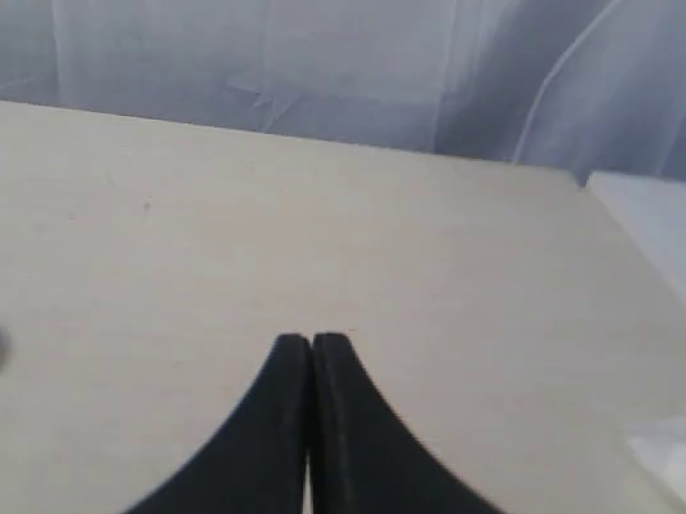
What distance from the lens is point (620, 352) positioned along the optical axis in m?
0.476

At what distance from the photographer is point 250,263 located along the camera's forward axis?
0.476 m

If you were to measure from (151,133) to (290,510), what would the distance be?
0.615 meters

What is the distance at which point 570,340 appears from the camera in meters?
0.475

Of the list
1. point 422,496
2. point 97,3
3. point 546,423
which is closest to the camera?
point 422,496

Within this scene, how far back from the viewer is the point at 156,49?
0.740m

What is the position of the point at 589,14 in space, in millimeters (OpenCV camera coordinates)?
(286, -281, 737)

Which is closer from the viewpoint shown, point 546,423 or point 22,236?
point 546,423

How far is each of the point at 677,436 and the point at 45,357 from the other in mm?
374

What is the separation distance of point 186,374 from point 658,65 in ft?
2.249

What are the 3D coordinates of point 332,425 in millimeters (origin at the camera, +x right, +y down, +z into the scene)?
(-2, 22, 87)

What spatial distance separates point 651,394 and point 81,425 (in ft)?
1.176

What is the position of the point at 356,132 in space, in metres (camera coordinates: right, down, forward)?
(0.017, -0.160, 0.803)

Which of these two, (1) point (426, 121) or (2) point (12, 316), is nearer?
(2) point (12, 316)

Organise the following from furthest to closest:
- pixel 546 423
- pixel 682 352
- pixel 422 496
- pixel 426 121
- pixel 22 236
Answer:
pixel 426 121, pixel 682 352, pixel 22 236, pixel 546 423, pixel 422 496

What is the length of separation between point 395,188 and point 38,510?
1.391 ft

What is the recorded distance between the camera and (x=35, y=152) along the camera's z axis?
0.556 meters

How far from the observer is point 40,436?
1.052ft

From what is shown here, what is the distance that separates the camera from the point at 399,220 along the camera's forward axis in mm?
572

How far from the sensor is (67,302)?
1.325ft

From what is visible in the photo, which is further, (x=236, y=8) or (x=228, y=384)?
(x=236, y=8)

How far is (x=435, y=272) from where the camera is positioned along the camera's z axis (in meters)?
0.514

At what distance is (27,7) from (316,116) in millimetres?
361
